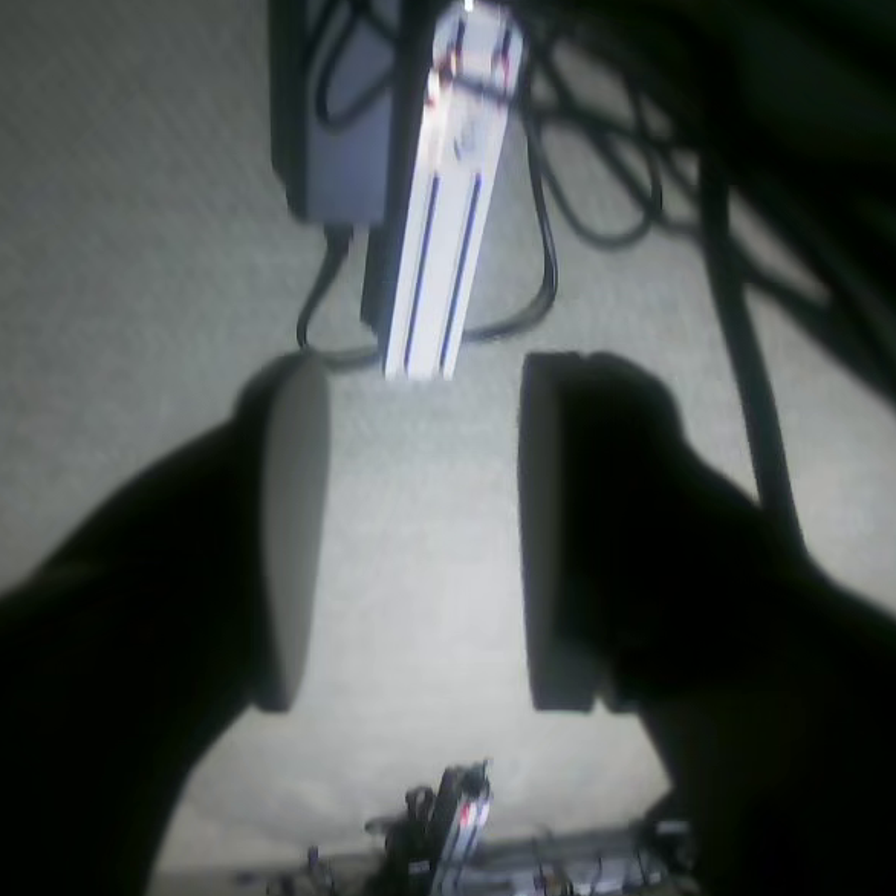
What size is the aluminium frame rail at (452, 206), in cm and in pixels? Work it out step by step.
Real size ≈ 28.2 cm
Opposite edges: (426, 378), (485, 3)
Size in pixels = √((485 − 426)² + (378 − 3)²) = 380 px
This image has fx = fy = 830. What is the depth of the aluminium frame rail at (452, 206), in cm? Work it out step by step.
Distance = focal length × real size / size in pixels = 830 × 28.2 / 380 = 61.6 cm
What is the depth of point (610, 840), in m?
1.58
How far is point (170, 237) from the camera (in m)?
0.61
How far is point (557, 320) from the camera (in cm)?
70.8
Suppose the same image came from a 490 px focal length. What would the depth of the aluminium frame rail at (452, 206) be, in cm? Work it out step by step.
Distance = focal length × real size / size in pixels = 490 × 28.2 / 380 = 36.4 cm
